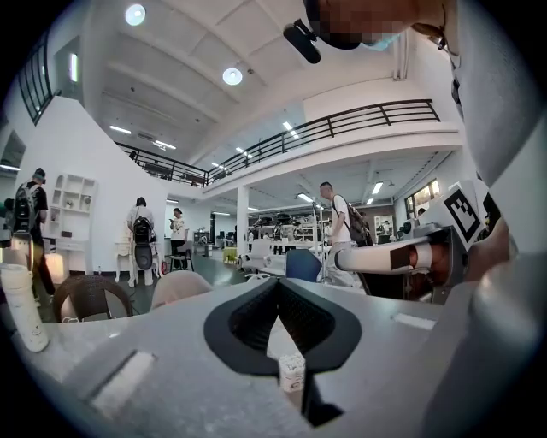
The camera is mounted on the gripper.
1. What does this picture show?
It shows a fisheye view from a gripper over a grey table in a bright, high-ceilinged indoor space, with several people standing around and an upper level behind a dark railing.
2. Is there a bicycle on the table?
No, there isn't.
3. What's the distance from my viewpoint to the point at (232, 143)? [cm] No need to be exact. Answer in a sentence.
The scene depth at the point at (232, 143) is 618 cm.
4. What's the distance to the railing at (342, 129) from the camera position? [cm] No need to be exact. Answer in a sentence.
The railing at (342, 129) is at a depth of 245 cm.
5. What distance separates the point at (294, 115) from the camera? [cm] No need to be exact. Answer in a sentence.
In this image, the depth of the point at (294, 115) is roughly 471 cm.
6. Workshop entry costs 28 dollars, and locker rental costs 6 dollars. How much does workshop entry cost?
28 dollars
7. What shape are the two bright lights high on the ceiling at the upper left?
They are round.
8. Is the point at (279, 123) set back farther from the camera than the point at (304, 180)? Return a boolean.
True
